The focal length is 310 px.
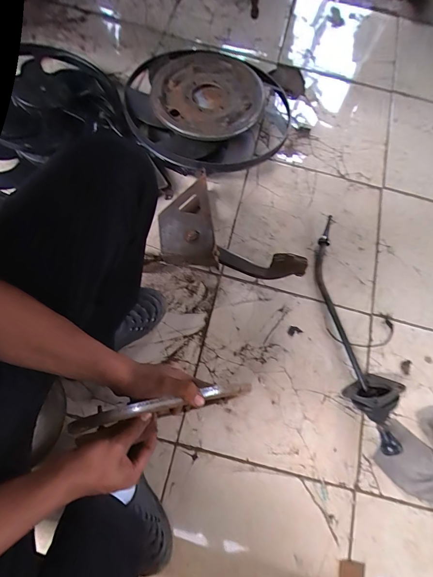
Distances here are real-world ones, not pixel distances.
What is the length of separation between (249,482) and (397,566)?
1.075ft

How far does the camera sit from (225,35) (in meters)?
0.96

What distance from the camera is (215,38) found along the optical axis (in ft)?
3.07

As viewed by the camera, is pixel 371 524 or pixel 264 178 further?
pixel 264 178

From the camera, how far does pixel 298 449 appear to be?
0.68 metres

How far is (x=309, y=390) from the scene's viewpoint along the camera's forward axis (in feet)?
2.37

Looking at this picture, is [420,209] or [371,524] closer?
[371,524]

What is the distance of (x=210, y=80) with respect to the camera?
766mm

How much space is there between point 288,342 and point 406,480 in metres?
0.38

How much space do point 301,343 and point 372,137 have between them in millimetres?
613

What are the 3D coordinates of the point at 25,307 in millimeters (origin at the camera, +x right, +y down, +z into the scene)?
(-232, 23, 378)

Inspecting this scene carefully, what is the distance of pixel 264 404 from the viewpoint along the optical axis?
2.319ft

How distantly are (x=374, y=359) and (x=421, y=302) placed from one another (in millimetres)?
195

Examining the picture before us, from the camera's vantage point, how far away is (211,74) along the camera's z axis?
0.77 meters

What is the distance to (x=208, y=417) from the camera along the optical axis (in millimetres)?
681

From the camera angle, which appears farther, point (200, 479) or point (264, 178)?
point (264, 178)

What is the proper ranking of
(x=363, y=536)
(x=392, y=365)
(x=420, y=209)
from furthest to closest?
(x=420, y=209) → (x=392, y=365) → (x=363, y=536)

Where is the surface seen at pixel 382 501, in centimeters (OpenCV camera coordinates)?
(35.4, 45.2, 66.1)

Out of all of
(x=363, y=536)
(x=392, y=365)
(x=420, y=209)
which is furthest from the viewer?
(x=420, y=209)

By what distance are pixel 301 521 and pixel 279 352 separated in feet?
1.13

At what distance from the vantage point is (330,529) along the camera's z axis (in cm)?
64.1

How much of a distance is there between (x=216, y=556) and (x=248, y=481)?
0.492 feet

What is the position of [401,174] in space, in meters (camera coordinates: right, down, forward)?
(0.513, -0.317, 0.862)
